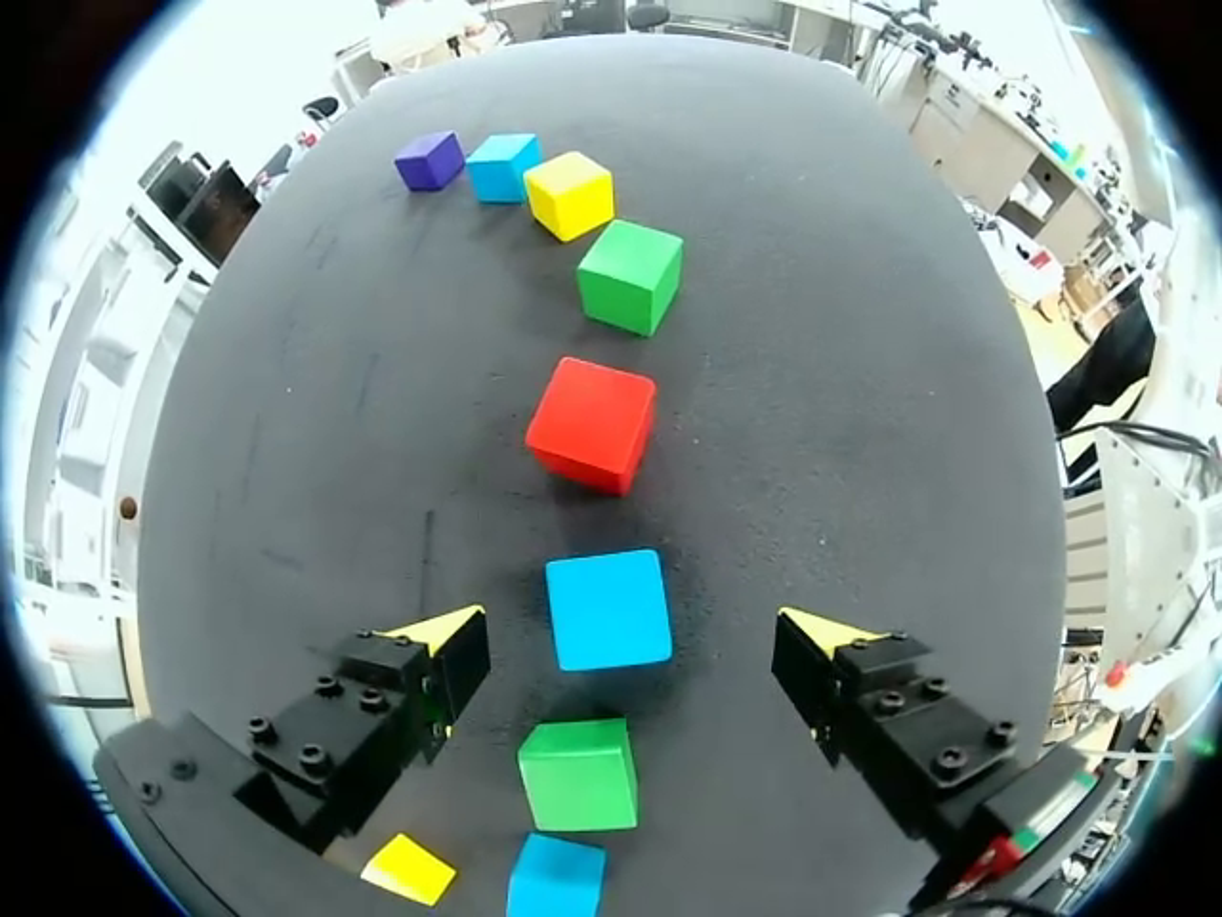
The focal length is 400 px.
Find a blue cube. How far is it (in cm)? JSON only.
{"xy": [608, 608], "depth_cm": 10.1}
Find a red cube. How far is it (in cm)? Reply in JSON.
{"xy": [594, 423], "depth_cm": 11.4}
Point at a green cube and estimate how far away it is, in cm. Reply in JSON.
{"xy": [577, 774], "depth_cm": 8.9}
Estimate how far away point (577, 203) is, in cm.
15.1
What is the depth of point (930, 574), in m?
0.127
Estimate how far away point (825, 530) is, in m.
0.133
